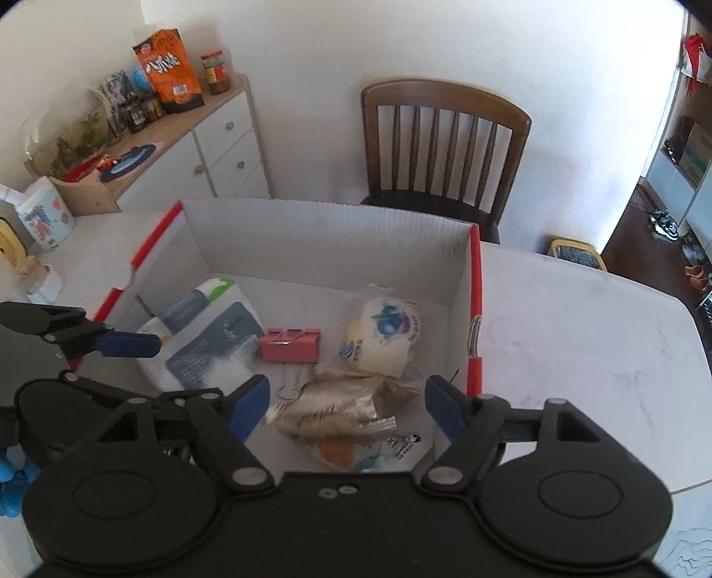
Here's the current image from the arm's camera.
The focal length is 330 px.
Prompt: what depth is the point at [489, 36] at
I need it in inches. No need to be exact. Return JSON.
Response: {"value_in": 23}

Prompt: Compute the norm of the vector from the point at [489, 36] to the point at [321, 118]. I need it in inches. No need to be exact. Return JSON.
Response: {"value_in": 22}

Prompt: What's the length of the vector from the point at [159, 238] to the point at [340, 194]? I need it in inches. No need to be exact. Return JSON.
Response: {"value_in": 37}

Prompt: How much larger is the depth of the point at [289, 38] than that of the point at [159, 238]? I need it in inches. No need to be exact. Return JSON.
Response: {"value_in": 17}

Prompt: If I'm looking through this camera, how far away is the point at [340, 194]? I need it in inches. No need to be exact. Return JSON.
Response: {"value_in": 45}

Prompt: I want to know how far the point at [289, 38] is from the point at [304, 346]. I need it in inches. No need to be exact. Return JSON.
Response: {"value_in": 35}

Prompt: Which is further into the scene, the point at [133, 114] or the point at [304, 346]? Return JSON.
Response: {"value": "point at [133, 114]"}

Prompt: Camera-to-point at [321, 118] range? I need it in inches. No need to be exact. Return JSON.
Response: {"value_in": 36}

